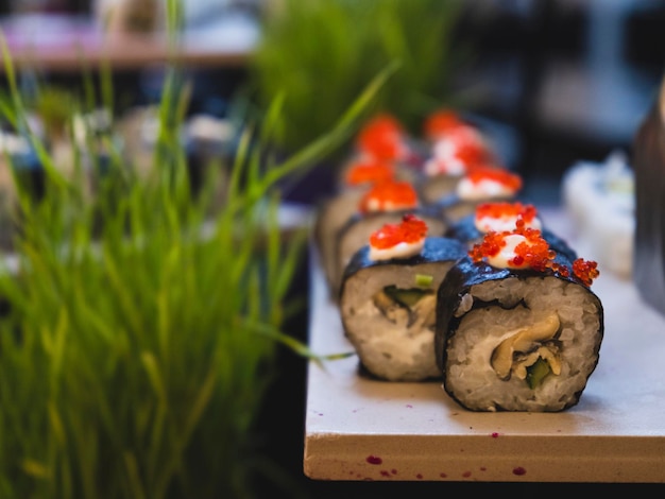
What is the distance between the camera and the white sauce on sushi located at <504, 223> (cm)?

41.7 cm or so.

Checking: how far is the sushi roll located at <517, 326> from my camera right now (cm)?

Its depth is about 37.4 cm.

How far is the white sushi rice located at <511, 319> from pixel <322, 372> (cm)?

The distance is about 6.8 cm.

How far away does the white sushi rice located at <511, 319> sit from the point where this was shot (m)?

Somewhere near 0.374 m.

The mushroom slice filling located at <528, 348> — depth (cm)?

Maybe 37.6 cm.

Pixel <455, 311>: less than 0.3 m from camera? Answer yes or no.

No

